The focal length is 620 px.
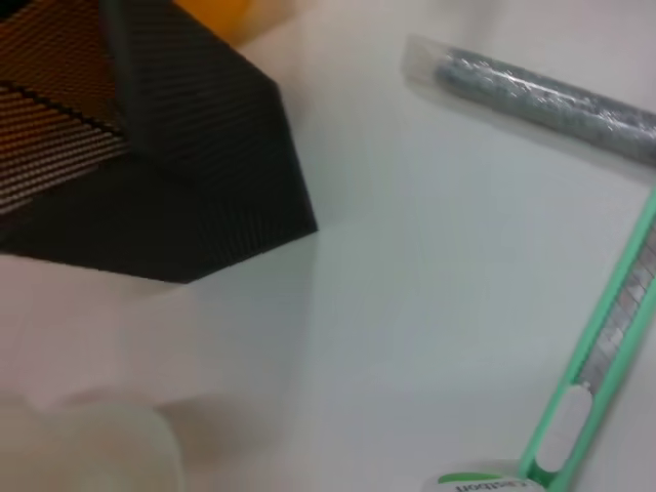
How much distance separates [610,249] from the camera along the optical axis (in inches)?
8.14

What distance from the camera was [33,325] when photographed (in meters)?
0.32

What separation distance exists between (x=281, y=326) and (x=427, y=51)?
0.404ft

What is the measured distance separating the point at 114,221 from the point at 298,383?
0.10 metres

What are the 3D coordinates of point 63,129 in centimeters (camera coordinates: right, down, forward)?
(-10.0, -4.6, 24.5)

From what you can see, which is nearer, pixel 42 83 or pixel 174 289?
pixel 42 83

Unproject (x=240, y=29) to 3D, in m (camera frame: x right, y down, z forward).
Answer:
(-0.037, -0.101, 0.288)

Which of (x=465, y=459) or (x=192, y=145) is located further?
(x=465, y=459)

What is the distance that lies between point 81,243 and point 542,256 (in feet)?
0.50

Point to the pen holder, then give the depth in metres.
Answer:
[154,173], 0.170 metres

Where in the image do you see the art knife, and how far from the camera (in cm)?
[601, 359], 19.6 cm

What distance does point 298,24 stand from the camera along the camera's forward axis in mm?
275

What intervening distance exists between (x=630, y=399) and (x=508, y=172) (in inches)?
3.34

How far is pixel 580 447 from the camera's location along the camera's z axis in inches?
7.57

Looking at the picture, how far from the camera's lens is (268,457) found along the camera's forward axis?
0.817 ft

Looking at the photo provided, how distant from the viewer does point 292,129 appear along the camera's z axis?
0.878 ft

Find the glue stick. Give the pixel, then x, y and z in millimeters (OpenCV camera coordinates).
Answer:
(542, 97), at (75, -51, 212)

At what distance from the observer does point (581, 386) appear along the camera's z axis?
19.5cm

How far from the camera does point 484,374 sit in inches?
8.58

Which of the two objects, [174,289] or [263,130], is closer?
[263,130]
